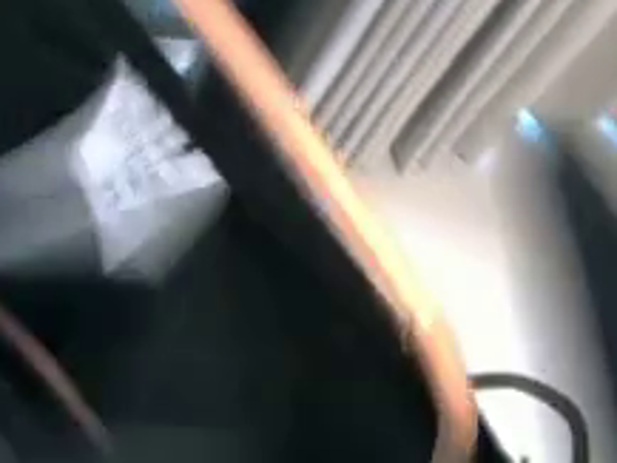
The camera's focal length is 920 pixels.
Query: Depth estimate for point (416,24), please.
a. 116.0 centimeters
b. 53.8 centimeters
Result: a. 116.0 centimeters
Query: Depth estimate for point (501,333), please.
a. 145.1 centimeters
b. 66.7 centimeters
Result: a. 145.1 centimeters
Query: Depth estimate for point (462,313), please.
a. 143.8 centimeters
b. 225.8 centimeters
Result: a. 143.8 centimeters
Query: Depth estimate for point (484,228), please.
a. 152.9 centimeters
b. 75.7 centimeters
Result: a. 152.9 centimeters
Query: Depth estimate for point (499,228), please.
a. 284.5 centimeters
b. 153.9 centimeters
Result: b. 153.9 centimeters
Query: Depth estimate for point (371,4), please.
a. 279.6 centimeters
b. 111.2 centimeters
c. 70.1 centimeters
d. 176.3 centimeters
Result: b. 111.2 centimeters
